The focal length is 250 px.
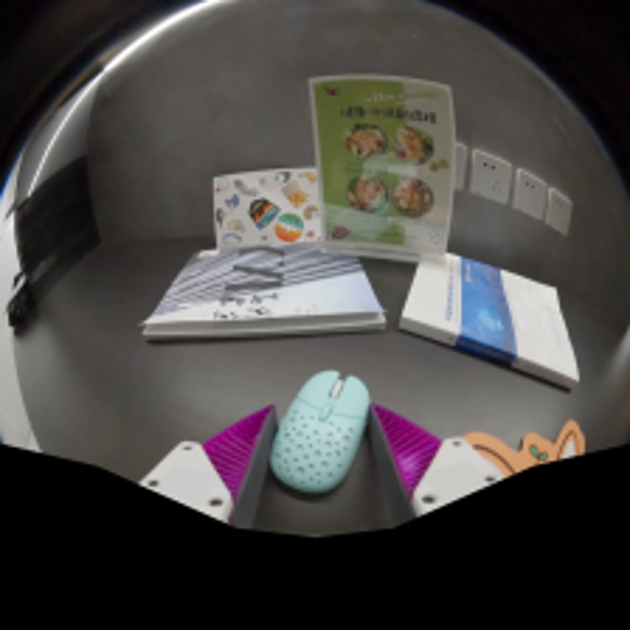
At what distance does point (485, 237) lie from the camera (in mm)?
379

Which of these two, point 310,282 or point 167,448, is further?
point 310,282

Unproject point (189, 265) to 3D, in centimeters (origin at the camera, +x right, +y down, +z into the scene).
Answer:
(-22.2, -8.6, 38.9)

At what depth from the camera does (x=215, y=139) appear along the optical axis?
0.38 metres

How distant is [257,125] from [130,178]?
428 millimetres

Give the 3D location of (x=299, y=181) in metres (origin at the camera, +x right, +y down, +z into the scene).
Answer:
(-0.029, -0.239, 0.397)

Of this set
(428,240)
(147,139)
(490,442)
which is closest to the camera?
(490,442)

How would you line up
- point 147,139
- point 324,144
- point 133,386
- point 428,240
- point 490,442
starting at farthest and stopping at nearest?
point 147,139
point 428,240
point 324,144
point 133,386
point 490,442

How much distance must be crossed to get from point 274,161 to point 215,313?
0.31 metres

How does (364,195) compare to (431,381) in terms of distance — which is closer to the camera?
(431,381)

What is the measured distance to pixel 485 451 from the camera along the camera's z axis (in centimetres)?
14.7

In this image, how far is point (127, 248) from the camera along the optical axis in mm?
542

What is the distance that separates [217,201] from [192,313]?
0.26 meters

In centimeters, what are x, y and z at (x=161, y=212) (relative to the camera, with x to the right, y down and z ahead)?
(-40.2, -26.7, 50.9)

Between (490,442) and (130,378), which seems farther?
(130,378)

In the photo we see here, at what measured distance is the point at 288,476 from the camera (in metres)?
0.12

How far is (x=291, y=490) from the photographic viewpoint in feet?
0.47

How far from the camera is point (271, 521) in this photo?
0.12 meters

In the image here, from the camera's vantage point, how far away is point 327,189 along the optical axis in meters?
0.35

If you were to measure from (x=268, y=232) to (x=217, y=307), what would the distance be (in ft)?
0.68

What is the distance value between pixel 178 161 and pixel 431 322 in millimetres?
599

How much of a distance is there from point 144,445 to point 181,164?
1.830 ft

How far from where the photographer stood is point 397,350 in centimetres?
25.4
